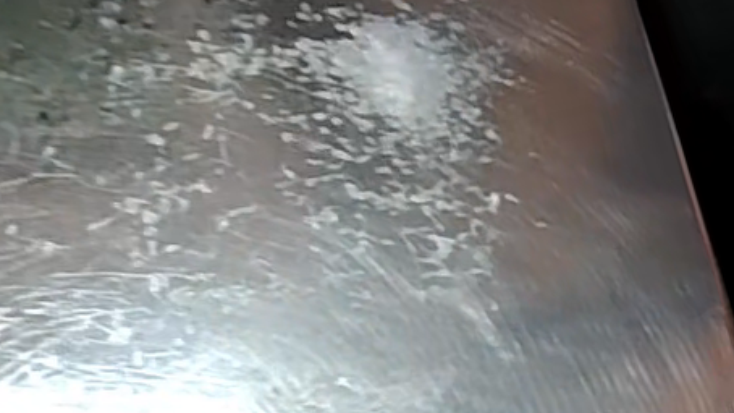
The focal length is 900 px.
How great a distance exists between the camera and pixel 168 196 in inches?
10.96

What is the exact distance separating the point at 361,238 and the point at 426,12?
0.098 m

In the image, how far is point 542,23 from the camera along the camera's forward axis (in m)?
0.314

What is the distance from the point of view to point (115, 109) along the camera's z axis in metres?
0.299

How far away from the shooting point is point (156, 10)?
0.326 m

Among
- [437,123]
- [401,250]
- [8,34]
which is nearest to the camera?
[401,250]

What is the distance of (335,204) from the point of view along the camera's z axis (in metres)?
0.273

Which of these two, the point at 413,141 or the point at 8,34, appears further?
the point at 8,34

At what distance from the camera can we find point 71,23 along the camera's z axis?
32.5 centimetres

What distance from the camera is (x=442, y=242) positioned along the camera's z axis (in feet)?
0.860

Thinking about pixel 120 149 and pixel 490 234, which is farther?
pixel 120 149

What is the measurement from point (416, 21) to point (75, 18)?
117mm

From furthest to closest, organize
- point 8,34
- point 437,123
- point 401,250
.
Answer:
point 8,34 > point 437,123 > point 401,250

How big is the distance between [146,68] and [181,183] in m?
0.052

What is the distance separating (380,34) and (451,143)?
5.4 centimetres

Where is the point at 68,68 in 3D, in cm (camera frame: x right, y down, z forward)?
(-9.7, -4.6, 31.1)

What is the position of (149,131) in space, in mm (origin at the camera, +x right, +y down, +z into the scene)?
(-66, -24, 292)

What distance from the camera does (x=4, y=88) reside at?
12.08 inches

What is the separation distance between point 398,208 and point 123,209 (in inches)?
3.12

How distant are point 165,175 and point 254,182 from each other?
0.027 metres

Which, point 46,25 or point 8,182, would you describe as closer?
point 8,182

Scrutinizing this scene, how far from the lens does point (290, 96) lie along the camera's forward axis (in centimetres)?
29.9

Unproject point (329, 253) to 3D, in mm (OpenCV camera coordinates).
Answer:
(-10, 13, 264)
